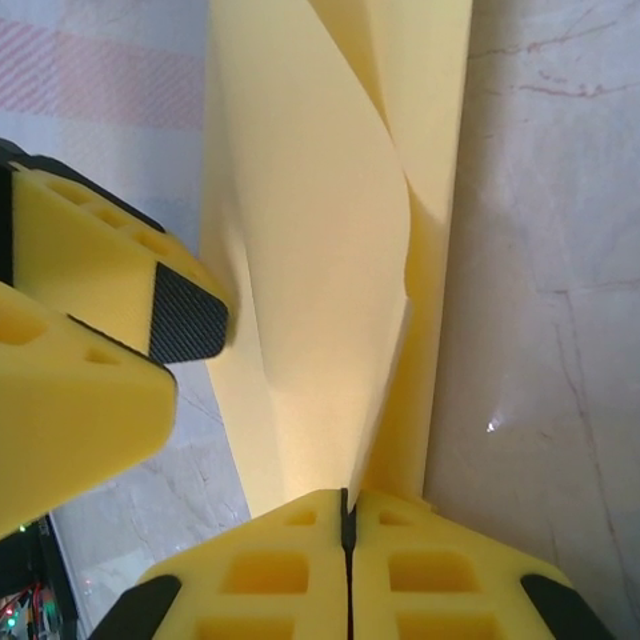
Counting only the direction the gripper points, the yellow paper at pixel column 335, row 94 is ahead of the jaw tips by 33 millimeters.
